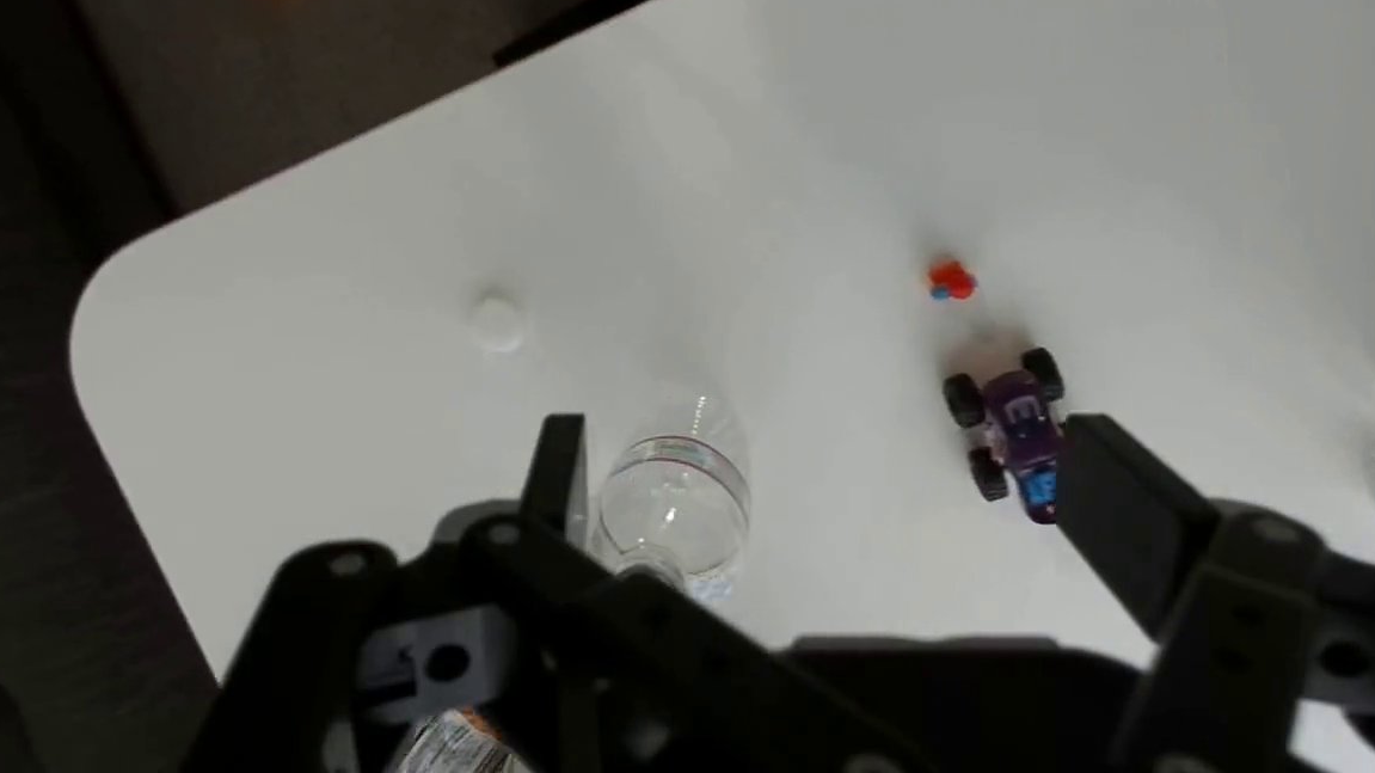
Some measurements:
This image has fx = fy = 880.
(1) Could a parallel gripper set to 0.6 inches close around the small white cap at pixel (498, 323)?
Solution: No
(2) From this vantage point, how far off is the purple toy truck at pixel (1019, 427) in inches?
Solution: 16 inches
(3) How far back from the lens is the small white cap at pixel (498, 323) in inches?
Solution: 19 inches
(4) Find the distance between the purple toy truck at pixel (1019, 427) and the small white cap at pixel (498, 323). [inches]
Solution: 11 inches
